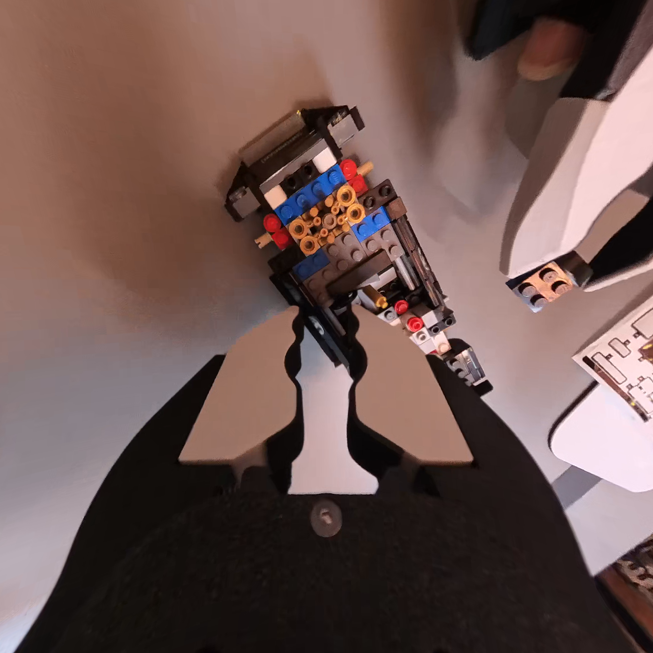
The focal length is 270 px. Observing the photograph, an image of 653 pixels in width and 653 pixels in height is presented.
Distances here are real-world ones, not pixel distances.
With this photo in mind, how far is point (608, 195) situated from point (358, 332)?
0.08 m

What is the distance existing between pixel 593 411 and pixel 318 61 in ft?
0.97

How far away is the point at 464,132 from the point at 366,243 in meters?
0.08

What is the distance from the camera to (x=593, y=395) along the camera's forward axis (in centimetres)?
20.9

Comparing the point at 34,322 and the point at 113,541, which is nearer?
the point at 113,541

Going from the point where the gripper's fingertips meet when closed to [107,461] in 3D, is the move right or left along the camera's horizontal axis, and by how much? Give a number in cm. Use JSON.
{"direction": "left", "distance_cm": 14.1}

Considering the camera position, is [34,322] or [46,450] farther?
[46,450]

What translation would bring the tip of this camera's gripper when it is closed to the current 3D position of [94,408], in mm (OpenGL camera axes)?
(-137, -57, -18)

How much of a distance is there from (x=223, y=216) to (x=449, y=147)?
0.12 meters

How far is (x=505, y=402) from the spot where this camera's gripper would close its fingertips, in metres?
0.16

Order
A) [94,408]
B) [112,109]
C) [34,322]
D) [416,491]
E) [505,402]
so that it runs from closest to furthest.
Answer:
[416,491], [112,109], [34,322], [94,408], [505,402]

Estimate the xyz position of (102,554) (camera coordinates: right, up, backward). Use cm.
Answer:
(-3.9, -4.0, -4.8)

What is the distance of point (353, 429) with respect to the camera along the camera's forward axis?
0.07 metres

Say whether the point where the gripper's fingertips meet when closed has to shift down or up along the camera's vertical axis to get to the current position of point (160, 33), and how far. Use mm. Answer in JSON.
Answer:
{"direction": "up", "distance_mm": 107}

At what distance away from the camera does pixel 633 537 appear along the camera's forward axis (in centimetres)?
30.5

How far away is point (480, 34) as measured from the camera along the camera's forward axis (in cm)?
11.3

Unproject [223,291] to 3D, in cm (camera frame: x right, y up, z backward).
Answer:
(-5.6, 1.9, -14.7)

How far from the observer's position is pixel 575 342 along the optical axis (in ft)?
0.63

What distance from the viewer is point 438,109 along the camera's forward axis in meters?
0.13

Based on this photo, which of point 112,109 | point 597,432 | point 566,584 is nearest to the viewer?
point 566,584

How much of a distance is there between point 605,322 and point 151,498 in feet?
0.88

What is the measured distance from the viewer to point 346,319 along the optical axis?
0.13 meters

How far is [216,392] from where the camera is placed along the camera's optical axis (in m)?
0.08

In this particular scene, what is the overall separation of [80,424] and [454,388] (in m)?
0.21

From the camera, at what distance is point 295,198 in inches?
4.48

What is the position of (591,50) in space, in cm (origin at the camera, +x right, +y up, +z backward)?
(6.2, 6.5, -6.4)
